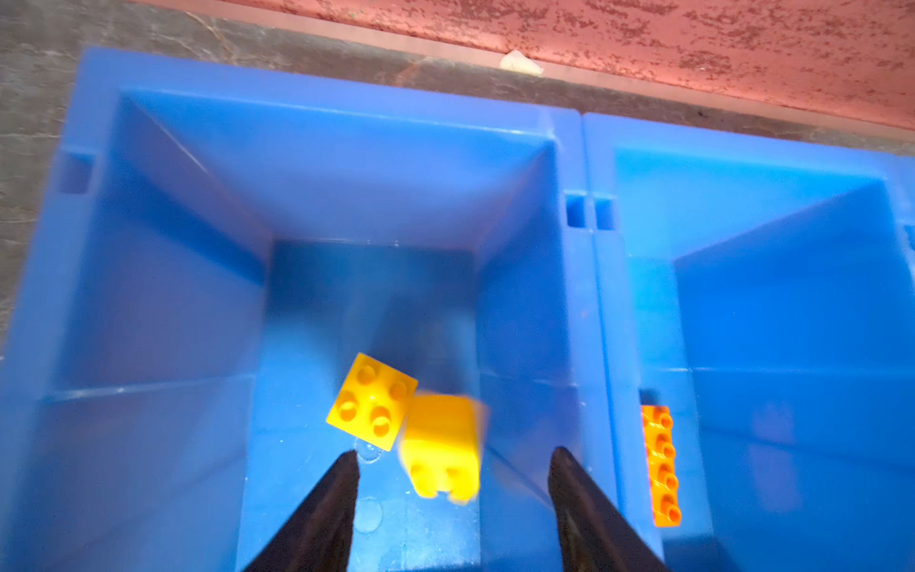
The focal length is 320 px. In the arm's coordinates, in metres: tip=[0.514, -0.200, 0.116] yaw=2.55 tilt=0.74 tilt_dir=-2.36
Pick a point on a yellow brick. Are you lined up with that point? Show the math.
Yellow brick: at (440, 444)
Going straight down, the gripper lands at: (430, 436)
Gap right in the picture ≈ 0.004 m
Gap up in the picture ≈ -0.004 m
Picture right, in the arm's axes = (cos(yaw), sin(yaw)) = (cos(2.55), sin(2.55)) = (-0.830, 0.558)
Picture up, in the arm's axes = (-sin(yaw), cos(yaw)) = (-0.558, -0.830)
Move = gap right × picture right + gap up × picture up = 0.004 × (-0.830, 0.558) + (-0.004) × (-0.558, -0.830) = (-0.001, 0.006) m
Goal = tip + move = (0.514, -0.200) + (-0.001, 0.006) = (0.513, -0.194) m
Length of the move = √((-0.001)² + 0.006²) = 0.006 m
Lined up (within 0.02 m)? 0.006 < 0.02, so yes
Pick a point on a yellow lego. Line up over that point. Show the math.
Yellow lego: at (376, 392)
Going straight down, the gripper lands at: (430, 436)
Gap right in the picture ≈ -0.025 m
Gap up in the picture ≈ 0.017 m
Picture right, in the arm's axes = (cos(yaw), sin(yaw)) = (cos(2.55), sin(2.55)) = (-0.830, 0.558)
Picture up, in the arm's axes = (-sin(yaw), cos(yaw)) = (-0.558, -0.830)
Move = gap right × picture right + gap up × picture up = -0.025 × (-0.830, 0.558) + 0.017 × (-0.558, -0.830) = (0.011, -0.028) m
Goal = tip + move = (0.514, -0.200) + (0.011, -0.028) = (0.525, -0.228) m
Length of the move = √(0.011² + (-0.028)²) = 0.030 m
Already lined up (within 0.02 m)? 0.030 ≥ 0.02, so no
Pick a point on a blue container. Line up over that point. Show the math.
Blue container: at (278, 223)
Going straight down, the gripper lands at: (430, 436)
Gap right in the picture ≈ -0.080 m
Gap up in the picture ≈ 0.097 m
Picture right, in the arm's axes = (cos(yaw), sin(yaw)) = (cos(2.55), sin(2.55)) = (-0.830, 0.558)
Picture up, in the arm's axes = (-sin(yaw), cos(yaw)) = (-0.558, -0.830)
Move = gap right × picture right + gap up × picture up = -0.080 × (-0.830, 0.558) + 0.097 × (-0.558, -0.830) = (0.012, -0.125) m
Goal = tip + move = (0.514, -0.200) + (0.012, -0.125) = (0.526, -0.325) m
Length of the move = √(0.012² + (-0.125)²) = 0.126 m
Already lined up (within 0.02 m)? 0.126 ≥ 0.02, so no
